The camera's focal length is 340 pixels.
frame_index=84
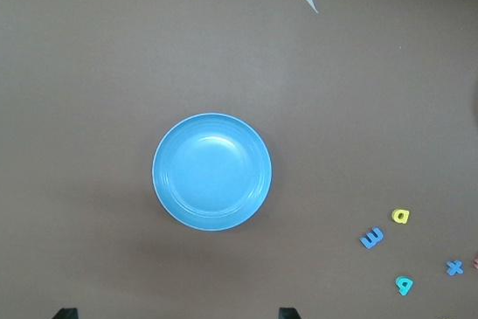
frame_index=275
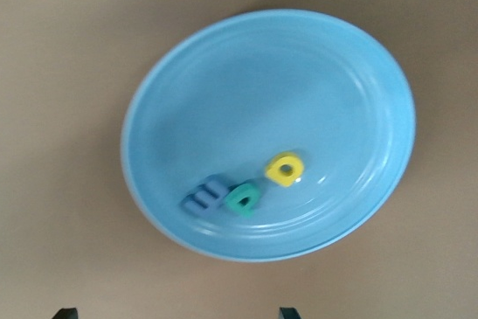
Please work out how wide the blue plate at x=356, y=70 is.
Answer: 7.5 inches
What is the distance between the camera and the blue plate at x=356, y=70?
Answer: 8.3 inches
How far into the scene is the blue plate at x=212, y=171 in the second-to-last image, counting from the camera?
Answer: 22.8 inches
